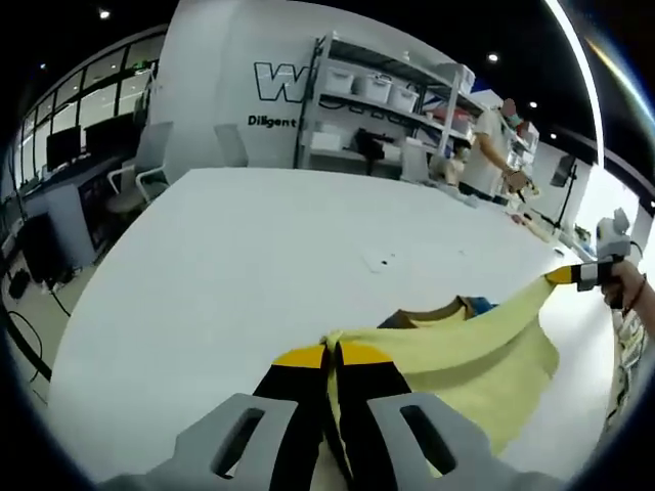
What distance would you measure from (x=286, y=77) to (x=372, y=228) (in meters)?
2.270

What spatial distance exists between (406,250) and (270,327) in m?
0.291

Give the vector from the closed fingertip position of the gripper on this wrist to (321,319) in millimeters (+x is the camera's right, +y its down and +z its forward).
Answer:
(-9, 32, 104)

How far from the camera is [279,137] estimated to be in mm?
2132

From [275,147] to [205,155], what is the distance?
79.0cm

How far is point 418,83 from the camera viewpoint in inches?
81.84

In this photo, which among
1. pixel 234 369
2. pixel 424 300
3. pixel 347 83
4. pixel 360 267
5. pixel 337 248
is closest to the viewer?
pixel 234 369

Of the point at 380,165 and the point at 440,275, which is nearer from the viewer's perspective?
the point at 440,275

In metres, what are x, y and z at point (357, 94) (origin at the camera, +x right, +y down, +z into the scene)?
(0.242, -1.428, 1.696)

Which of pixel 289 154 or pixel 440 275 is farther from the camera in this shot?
pixel 289 154

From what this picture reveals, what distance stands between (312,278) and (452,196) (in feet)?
3.225

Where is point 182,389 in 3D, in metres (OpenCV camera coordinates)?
(-0.129, 0.124, 0.121)

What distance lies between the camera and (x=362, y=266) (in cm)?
32.8

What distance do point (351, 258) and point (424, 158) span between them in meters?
2.152

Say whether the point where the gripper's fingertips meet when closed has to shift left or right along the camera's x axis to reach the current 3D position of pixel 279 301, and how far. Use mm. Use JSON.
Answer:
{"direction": "left", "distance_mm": 58}

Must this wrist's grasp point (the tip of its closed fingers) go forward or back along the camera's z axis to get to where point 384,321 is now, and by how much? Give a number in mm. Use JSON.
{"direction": "forward", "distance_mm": 109}

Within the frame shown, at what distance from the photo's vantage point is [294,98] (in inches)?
76.39

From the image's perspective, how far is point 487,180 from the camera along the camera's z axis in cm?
117.9

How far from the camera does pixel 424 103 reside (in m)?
2.335

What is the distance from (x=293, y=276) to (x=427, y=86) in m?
3.070

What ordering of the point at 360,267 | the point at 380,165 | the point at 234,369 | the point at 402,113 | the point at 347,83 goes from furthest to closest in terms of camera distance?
the point at 380,165 → the point at 402,113 → the point at 347,83 → the point at 360,267 → the point at 234,369

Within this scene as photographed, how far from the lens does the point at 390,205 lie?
61.2 cm

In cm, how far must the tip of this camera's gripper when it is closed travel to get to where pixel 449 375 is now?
13.8

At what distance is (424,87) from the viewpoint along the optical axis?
2160mm

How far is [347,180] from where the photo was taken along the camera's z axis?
0.769m

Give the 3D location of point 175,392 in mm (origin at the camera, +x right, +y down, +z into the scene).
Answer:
(-134, 126, 116)

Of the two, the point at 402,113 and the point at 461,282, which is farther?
the point at 402,113
